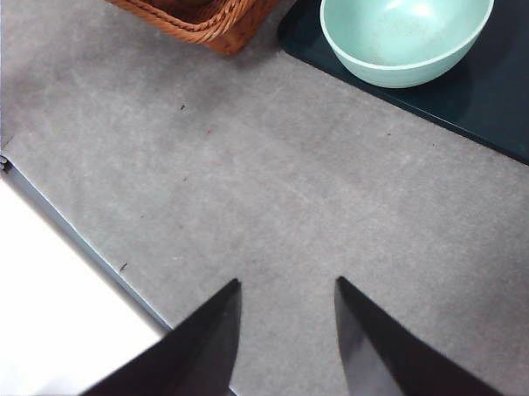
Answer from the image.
Which half, top or bottom, does the mint-green bowl @ 396,37 occupy after the frame is given a three-quarter turn anticlockwise?
bottom
Which way should the gripper drift, right or left, to bump into the mint-green bowl @ 396,37?
right
